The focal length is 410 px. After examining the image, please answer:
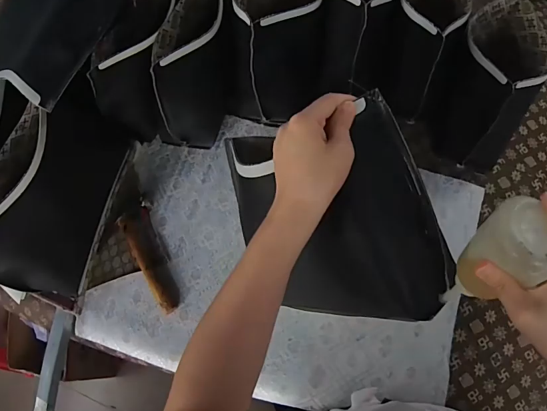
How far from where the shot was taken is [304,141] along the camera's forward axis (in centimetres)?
35.5

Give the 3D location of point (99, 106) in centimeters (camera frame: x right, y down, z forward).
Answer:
(-30.7, -16.9, 64.9)

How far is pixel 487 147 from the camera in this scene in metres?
0.61

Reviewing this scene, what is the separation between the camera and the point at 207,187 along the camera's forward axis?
742 millimetres

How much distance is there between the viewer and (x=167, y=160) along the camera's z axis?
76.6 centimetres

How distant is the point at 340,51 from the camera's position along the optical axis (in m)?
0.69

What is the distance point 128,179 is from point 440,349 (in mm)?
636

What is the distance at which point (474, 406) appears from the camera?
552 millimetres

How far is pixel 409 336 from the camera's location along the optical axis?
60.8cm

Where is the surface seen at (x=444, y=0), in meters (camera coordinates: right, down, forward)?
(0.322, -0.435, 0.721)

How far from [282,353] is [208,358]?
1.018 feet

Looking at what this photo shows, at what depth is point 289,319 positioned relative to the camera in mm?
634

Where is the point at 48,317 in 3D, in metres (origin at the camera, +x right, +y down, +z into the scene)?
(-0.452, 0.195, 0.695)

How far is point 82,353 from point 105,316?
25.84 inches

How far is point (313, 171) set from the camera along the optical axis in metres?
0.35

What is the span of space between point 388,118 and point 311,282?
18.9cm
